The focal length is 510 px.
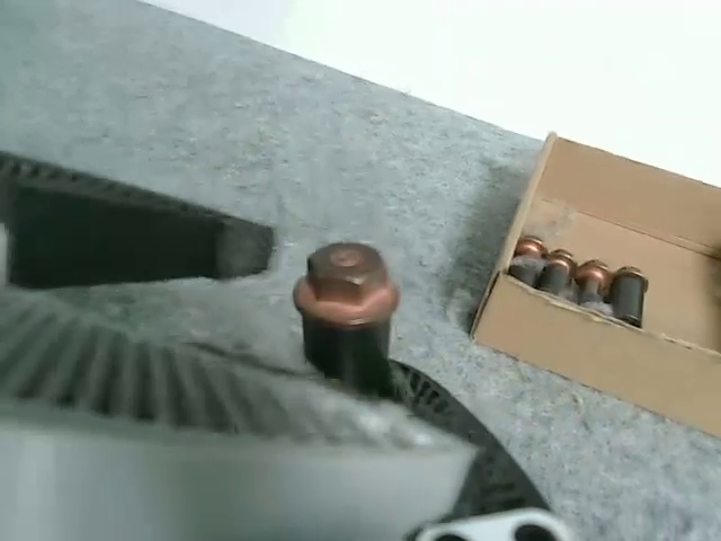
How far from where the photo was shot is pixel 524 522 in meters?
0.074

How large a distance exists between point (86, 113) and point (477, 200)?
284mm

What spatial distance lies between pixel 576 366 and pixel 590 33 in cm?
27.0

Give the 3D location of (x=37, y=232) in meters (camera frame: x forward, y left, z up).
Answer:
(0.091, 0.060, 0.007)

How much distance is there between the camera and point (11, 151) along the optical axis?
0.316m

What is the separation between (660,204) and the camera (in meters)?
0.331

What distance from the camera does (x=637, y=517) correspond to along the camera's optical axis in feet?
0.655

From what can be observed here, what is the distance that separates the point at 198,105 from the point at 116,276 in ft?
1.095

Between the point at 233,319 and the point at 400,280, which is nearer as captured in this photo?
the point at 233,319

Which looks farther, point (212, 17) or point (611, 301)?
point (212, 17)

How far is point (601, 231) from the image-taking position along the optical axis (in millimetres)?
342

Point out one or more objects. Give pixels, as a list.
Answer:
- sleeved bolt (346, 290)

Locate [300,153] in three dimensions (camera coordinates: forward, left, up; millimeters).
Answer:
(364, 52, 84)

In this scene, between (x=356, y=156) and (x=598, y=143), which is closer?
(x=356, y=156)

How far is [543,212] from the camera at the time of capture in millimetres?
349

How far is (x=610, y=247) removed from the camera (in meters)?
0.330

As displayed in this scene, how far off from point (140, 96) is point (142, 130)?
53 millimetres

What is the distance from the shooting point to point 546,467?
21.1 centimetres
